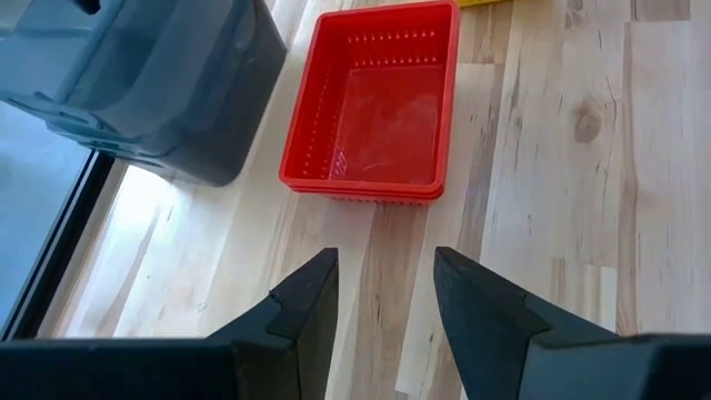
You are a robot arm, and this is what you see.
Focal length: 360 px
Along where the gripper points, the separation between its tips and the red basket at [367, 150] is 218 millimeters.
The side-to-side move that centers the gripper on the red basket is 3 millimeters left.
